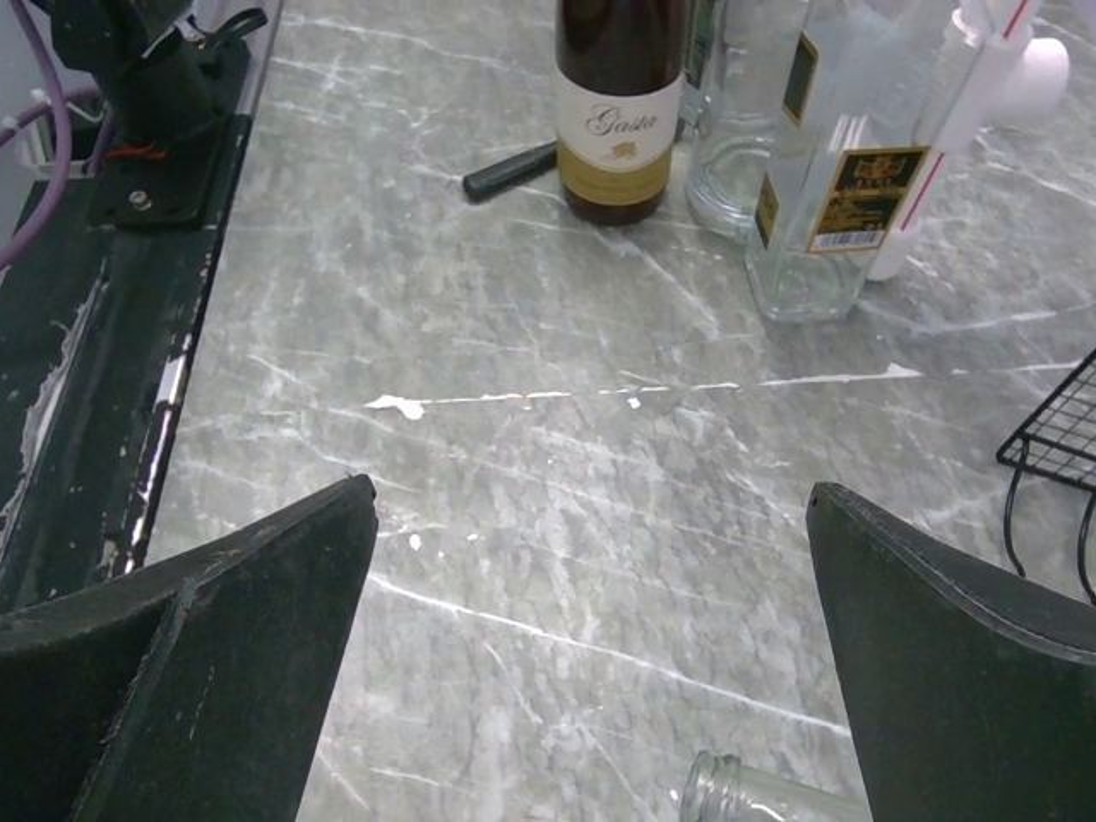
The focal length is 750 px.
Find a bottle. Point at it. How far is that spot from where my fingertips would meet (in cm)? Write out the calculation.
Where the fingertips would meet: pixel (587, 501), depth ≈ 14.9 cm
Bottle: pixel (620, 35), depth ≈ 39.0 cm
Forward = object depth − fingertip depth = 39.0 − 14.9 = 24.1 cm
Right of the fingertips ≈ 0.8 cm
Down from the fingertips ≈ -21.5 cm
Distance = √(forward² + right² + down²) = √(24.1² + 0.8² + (-21.5)²) = 32.3 cm
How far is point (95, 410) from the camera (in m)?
0.410
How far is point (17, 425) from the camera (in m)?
0.400
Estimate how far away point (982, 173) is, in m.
0.550
